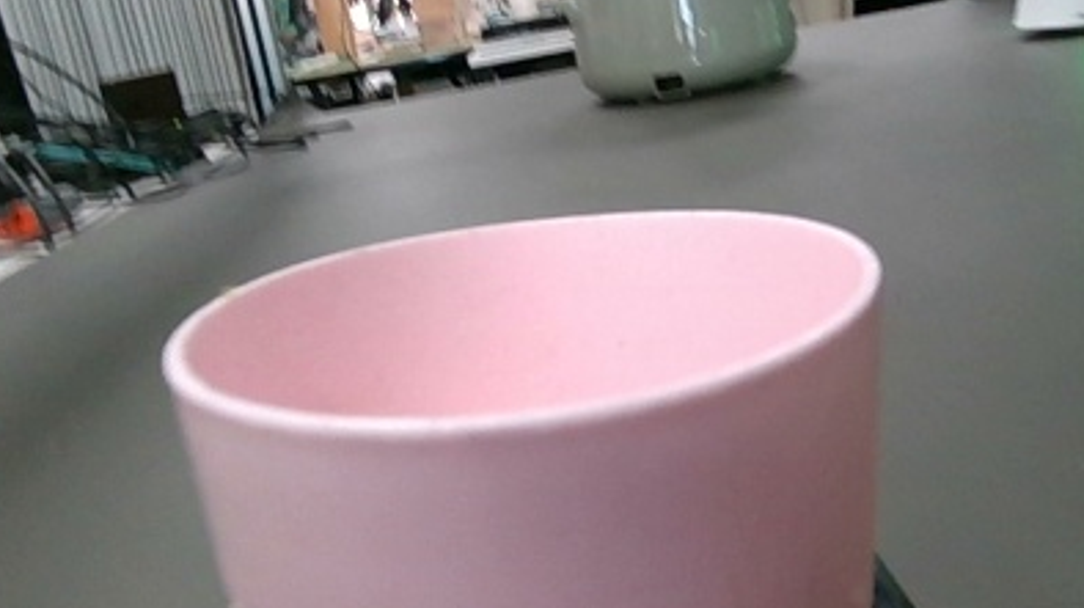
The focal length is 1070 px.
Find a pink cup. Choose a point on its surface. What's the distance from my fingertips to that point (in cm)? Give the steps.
Where the fingertips would meet: at (608, 601), depth ≈ 16.4 cm
Pink cup: at (535, 477), depth ≈ 8.0 cm
Ahead = object depth - fingertip depth = 8.0 - 16.4 = -8.4 cm
Right of the fingertips ≈ 0.0 cm
Down from the fingertips ≈ -4.1 cm
Distance = sqrt(ahead^2 + right^2 + down^2) = sqrt((-8.4)^2 + 0.0^2 + (-4.1)^2) = 9.3 cm
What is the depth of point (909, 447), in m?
0.298
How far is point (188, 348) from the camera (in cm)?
10.2
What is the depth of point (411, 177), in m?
0.920
